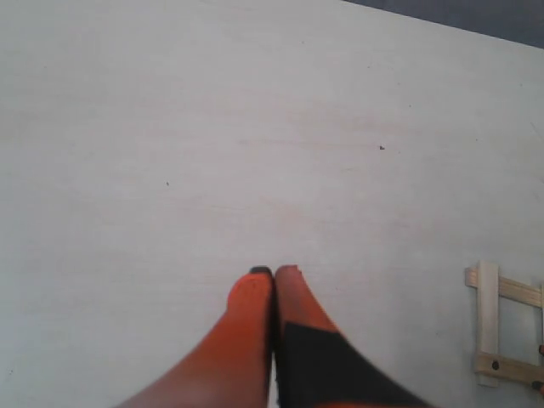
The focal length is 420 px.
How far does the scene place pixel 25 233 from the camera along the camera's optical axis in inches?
12.20

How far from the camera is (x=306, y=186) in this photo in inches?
15.59

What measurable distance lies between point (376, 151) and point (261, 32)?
0.177m

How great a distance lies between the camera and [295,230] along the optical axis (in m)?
0.375

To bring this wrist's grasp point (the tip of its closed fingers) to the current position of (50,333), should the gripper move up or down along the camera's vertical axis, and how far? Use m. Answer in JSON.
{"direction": "down", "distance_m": 0.070}

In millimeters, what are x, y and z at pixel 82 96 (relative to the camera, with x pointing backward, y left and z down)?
(-363, 162, -76)

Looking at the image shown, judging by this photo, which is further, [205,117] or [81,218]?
[205,117]

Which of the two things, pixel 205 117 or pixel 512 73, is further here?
pixel 512 73

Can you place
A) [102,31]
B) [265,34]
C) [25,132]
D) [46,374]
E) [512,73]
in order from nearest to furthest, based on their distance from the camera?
1. [46,374]
2. [25,132]
3. [102,31]
4. [265,34]
5. [512,73]

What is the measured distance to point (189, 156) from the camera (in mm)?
371

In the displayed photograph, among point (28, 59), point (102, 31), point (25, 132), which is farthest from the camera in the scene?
point (102, 31)

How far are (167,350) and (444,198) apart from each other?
1.012 ft

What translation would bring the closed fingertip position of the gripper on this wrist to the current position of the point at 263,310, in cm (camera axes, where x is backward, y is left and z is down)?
(2.9, 0.3, -0.5)

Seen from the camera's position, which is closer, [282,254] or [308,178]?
[282,254]

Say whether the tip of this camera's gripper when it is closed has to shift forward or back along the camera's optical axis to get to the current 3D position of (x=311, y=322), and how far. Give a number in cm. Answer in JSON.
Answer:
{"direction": "back", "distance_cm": 3.4}

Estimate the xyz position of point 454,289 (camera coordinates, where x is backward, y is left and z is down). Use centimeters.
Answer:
(-40.1, -17.5, 9.9)

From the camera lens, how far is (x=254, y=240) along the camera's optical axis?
0.360 metres

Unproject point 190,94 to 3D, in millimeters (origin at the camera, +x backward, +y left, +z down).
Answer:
(-396, 75, -85)

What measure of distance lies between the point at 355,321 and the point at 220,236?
13.7 cm

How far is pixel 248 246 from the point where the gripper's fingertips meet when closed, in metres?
0.239

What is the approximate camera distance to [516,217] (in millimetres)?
460

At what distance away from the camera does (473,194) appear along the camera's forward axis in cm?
45.4

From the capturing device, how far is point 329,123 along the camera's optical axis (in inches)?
17.02

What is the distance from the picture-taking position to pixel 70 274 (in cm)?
30.8

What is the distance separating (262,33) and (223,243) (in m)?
0.237

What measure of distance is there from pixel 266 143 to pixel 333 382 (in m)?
0.343

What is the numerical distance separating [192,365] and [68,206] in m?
0.294
